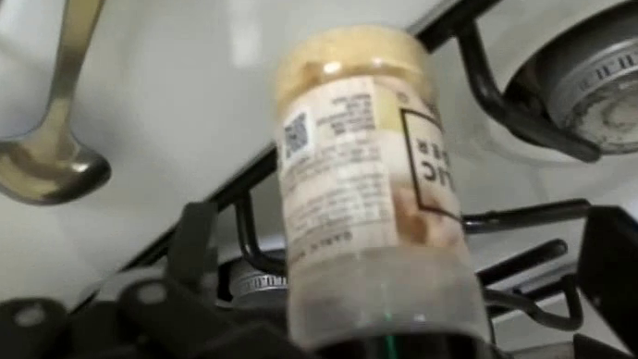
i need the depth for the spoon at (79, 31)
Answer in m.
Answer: about 0.163m
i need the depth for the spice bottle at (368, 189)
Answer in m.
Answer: about 0.157m
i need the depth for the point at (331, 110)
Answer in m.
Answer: about 0.169m
